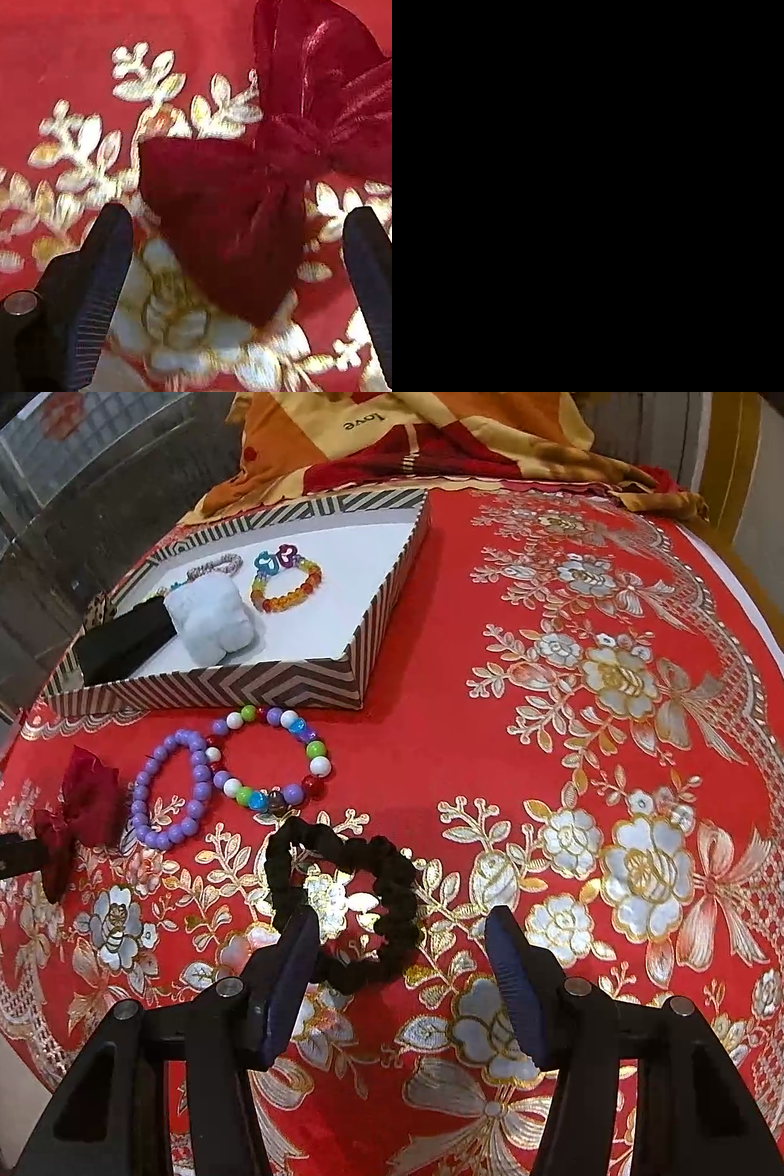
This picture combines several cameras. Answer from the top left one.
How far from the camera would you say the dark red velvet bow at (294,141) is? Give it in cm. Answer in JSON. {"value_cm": 12.9}
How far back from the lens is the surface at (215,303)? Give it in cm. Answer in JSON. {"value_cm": 14.6}
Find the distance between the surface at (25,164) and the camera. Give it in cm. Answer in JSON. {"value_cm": 15.0}
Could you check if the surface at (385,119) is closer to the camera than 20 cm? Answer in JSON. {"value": true}
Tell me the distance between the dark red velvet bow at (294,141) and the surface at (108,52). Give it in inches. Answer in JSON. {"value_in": 2.7}
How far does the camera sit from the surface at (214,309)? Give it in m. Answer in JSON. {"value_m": 0.149}
